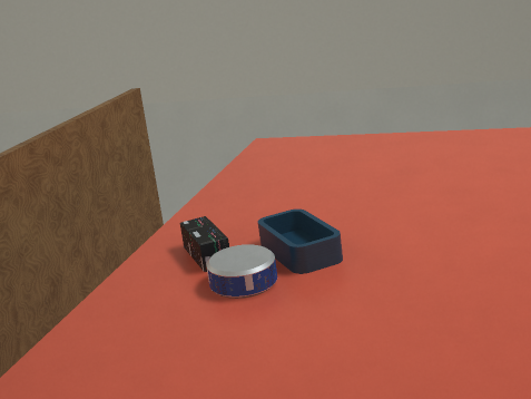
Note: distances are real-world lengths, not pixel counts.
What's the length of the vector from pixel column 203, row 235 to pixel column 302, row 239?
~13.7 centimetres.
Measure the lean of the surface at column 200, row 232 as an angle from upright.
~90 deg.
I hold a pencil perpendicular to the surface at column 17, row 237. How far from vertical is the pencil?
~90 deg.
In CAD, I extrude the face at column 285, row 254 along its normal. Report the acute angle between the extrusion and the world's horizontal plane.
~0 deg.
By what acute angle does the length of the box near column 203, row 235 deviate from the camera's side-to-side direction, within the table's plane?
~67 deg.
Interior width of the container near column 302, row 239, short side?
~5.7 centimetres.
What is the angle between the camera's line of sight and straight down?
~70 deg.
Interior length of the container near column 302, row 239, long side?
~10.9 centimetres.
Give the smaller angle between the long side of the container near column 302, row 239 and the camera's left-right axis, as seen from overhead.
~66 deg.
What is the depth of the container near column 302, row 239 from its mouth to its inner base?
~2.9 centimetres.
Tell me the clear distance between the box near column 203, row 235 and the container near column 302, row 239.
~5.4 centimetres.
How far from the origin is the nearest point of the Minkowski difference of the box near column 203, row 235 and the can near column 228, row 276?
~1.7 centimetres.
